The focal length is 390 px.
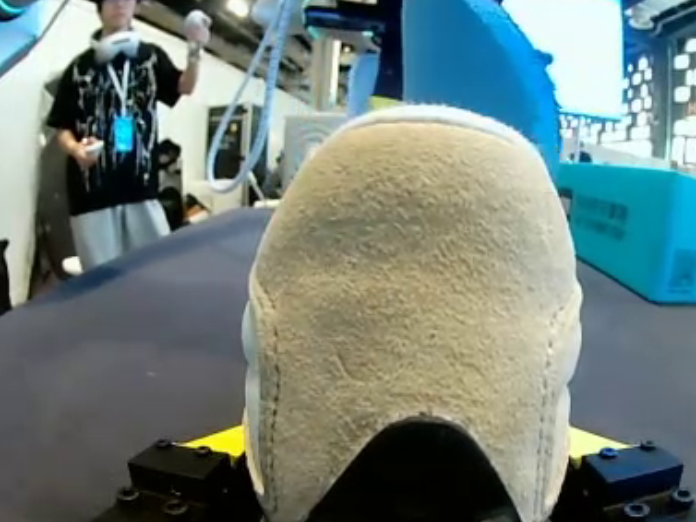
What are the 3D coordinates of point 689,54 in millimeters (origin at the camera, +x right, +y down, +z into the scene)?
(5069, -3409, 3612)

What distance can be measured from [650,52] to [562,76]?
18.336ft

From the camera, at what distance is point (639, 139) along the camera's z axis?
188.47 inches

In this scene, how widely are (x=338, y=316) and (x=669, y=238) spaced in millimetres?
391

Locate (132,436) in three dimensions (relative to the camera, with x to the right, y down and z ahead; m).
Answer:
(-0.104, 0.078, 0.147)

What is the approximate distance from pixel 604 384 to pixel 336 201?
0.671 ft

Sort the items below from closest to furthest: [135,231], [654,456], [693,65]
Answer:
[654,456] → [135,231] → [693,65]

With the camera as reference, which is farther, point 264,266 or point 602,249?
point 602,249

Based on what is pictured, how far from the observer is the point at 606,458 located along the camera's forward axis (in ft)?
0.216

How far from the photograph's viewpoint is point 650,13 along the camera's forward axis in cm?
362.5

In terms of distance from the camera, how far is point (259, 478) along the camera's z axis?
72 millimetres

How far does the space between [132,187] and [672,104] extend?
6.824 m

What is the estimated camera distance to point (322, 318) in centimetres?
7.1

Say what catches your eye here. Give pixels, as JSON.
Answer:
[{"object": "blue insole", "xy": [475, 50]}]

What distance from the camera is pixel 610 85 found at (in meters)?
1.250

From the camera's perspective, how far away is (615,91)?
124.2 cm

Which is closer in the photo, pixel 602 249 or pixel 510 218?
pixel 510 218

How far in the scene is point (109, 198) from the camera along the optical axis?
1.135 m
